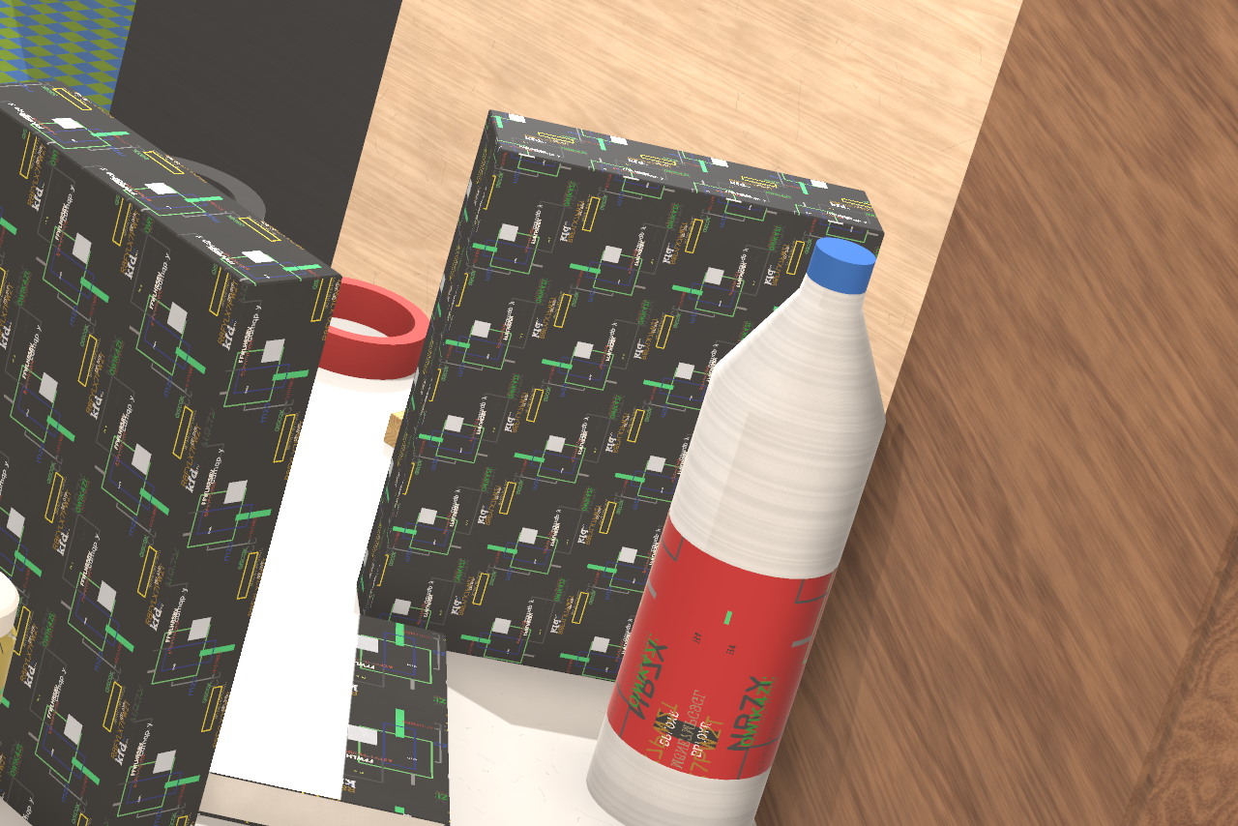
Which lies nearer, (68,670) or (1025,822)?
(1025,822)

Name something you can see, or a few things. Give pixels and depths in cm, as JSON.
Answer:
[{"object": "box", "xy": [575, 381], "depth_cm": 206.2}]

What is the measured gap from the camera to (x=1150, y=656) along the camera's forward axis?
1601 mm

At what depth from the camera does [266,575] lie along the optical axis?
2.14 meters

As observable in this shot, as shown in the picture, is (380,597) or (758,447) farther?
(380,597)

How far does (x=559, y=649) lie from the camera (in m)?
2.13

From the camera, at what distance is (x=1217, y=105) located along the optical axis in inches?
64.34

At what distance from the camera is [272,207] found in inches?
162.69

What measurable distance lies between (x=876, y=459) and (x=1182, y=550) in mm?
386

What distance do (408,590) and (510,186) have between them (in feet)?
0.76

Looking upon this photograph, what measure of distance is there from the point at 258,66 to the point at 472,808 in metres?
2.23

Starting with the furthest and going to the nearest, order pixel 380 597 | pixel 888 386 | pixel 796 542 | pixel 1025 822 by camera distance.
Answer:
pixel 888 386 → pixel 380 597 → pixel 796 542 → pixel 1025 822

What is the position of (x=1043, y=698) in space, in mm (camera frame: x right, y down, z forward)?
(180, 122, 1702)

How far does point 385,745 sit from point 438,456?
0.594ft

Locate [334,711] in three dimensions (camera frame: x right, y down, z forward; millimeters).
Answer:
(-141, 147, 1975)

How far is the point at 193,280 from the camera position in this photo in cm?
172.7

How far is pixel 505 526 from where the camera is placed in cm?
209.3

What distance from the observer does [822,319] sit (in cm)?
191.5
